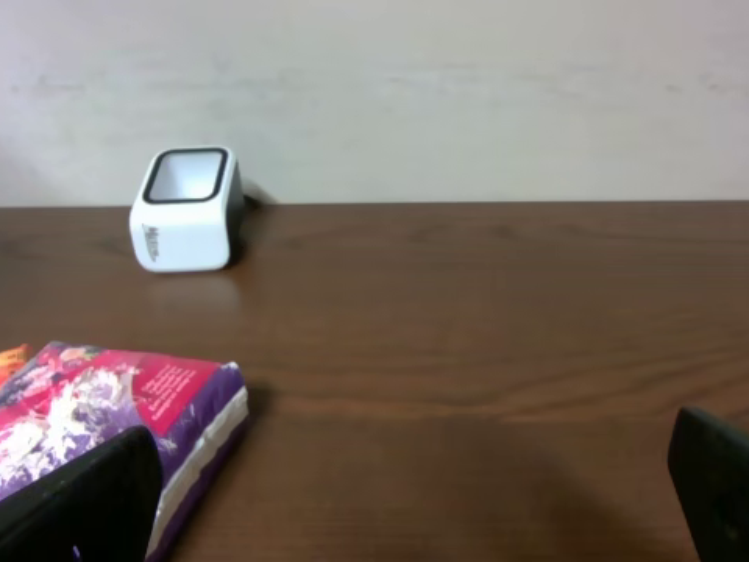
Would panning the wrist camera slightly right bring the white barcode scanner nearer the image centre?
No
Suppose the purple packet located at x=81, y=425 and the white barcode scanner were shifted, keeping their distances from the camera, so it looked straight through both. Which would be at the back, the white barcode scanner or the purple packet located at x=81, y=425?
The white barcode scanner
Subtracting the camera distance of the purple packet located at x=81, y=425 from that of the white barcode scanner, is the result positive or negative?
Positive
